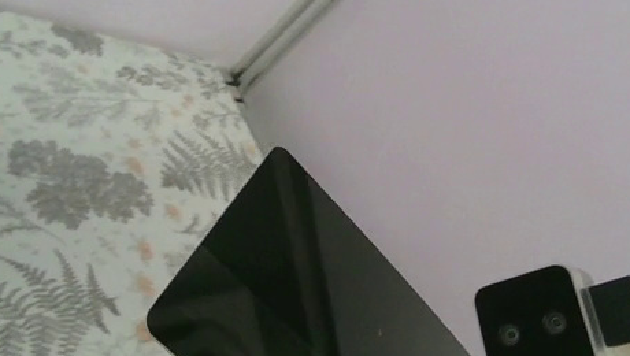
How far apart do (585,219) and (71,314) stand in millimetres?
486

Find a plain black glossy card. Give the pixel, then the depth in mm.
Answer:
(319, 338), 118 mm

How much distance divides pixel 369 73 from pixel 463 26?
133 mm

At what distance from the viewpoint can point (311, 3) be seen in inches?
30.80

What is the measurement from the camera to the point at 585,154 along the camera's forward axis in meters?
0.596

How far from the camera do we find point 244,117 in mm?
802

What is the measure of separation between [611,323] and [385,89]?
1.820 feet

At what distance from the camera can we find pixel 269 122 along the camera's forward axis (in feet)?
2.768

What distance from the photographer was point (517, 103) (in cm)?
63.9

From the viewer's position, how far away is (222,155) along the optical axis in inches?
27.39

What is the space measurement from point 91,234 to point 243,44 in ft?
1.298

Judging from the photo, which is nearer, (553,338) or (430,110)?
(553,338)

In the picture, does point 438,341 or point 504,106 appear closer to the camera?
point 438,341

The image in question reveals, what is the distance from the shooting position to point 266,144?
0.792 m

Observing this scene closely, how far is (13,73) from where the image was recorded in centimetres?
55.1

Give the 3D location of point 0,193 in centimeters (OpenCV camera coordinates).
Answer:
(-24.1, 1.2, 47.0)

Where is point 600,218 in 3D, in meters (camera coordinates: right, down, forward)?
(0.293, 0.041, 0.587)

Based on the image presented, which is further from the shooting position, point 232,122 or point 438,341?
point 232,122
